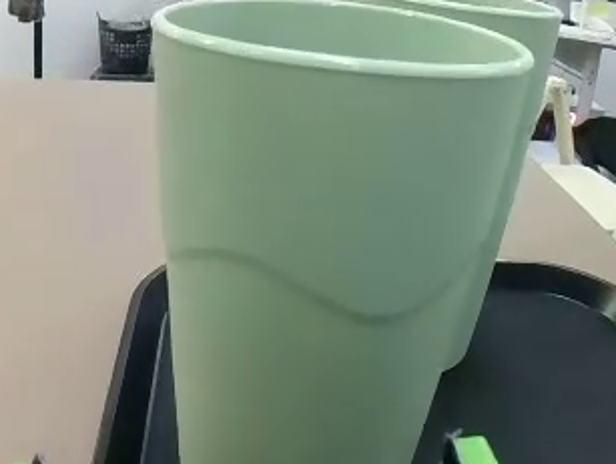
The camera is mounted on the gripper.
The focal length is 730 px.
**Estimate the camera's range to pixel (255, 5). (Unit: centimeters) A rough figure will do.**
19 cm

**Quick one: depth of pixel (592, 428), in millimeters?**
284 mm

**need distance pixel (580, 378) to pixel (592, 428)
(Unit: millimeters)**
36 mm

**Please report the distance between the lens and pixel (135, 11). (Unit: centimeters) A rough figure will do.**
256 cm

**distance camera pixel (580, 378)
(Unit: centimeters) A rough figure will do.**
32 cm

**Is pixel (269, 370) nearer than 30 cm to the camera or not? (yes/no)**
yes

